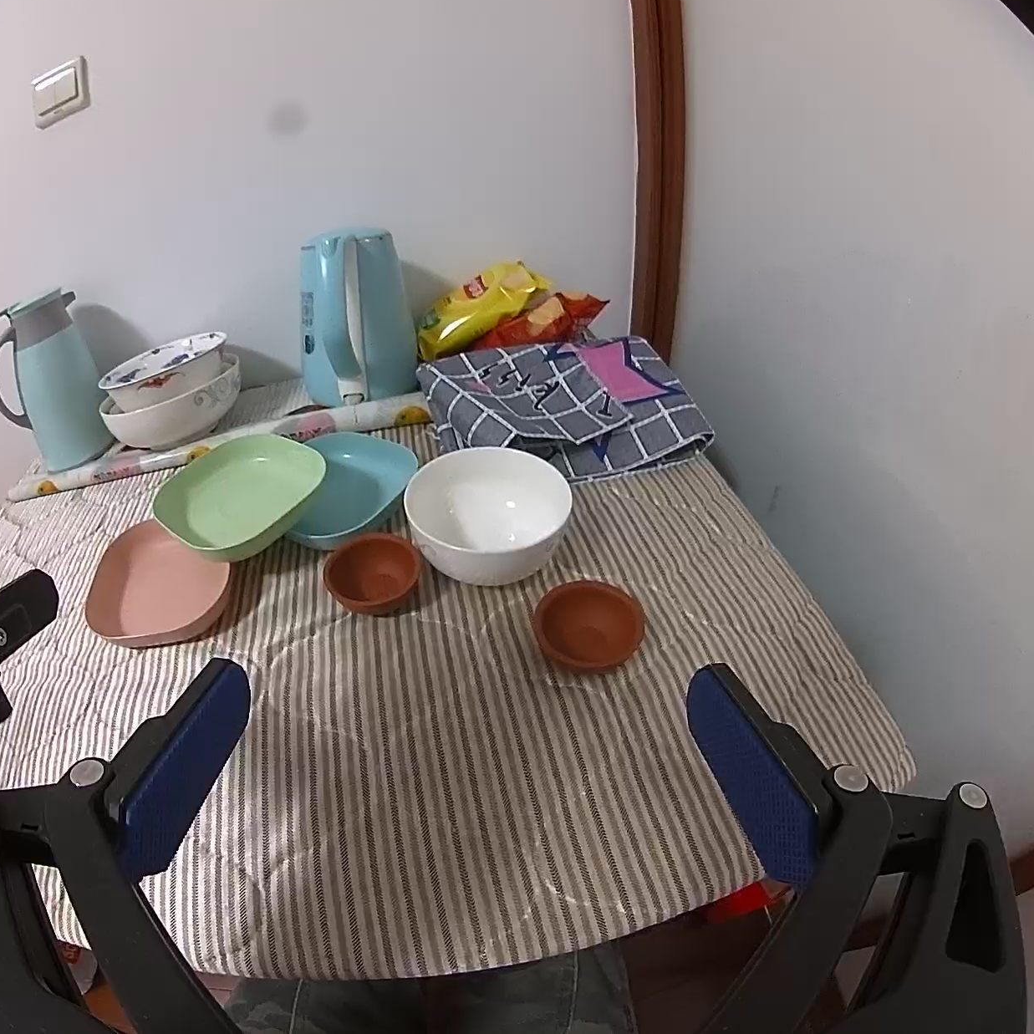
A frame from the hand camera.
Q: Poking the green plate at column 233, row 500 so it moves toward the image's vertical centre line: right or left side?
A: left
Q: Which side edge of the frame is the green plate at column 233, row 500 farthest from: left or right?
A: right
